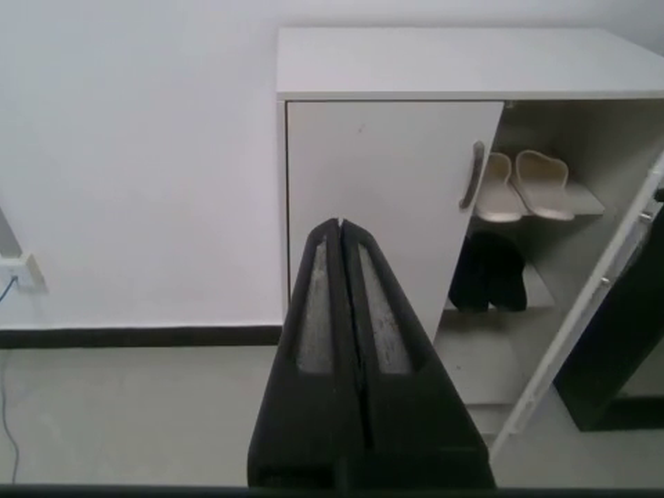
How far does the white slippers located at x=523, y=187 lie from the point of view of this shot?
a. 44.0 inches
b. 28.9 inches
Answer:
b. 28.9 inches
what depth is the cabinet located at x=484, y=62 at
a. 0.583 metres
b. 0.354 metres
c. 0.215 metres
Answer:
a. 0.583 metres
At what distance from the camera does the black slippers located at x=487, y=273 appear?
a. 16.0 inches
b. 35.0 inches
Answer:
b. 35.0 inches
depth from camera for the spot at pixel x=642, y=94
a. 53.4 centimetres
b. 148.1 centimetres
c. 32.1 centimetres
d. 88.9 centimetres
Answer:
a. 53.4 centimetres
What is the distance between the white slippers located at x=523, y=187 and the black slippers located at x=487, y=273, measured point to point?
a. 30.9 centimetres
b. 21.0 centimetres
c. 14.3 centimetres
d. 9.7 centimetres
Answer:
b. 21.0 centimetres
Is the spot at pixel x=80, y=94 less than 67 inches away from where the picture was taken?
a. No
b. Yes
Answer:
b. Yes
